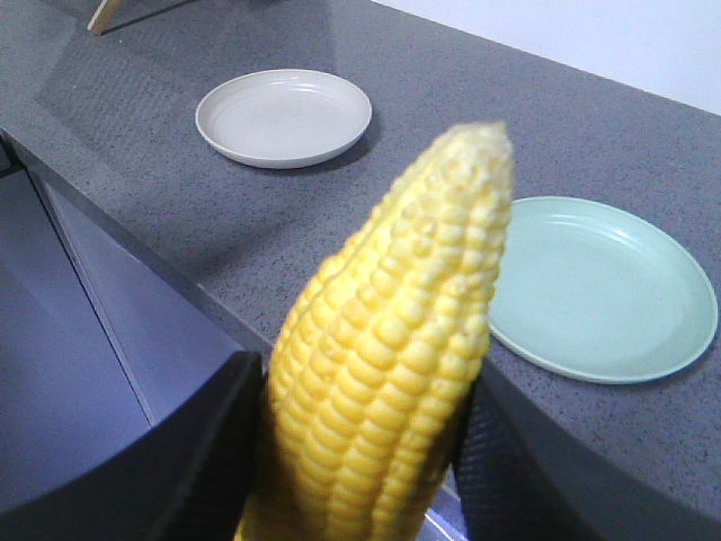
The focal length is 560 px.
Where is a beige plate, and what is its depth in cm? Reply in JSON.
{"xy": [284, 116], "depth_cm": 69.2}
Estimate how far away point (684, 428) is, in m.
0.40
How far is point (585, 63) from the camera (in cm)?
78.9
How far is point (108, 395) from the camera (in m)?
1.03
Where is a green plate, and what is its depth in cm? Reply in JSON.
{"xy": [603, 287], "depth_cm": 48.4}
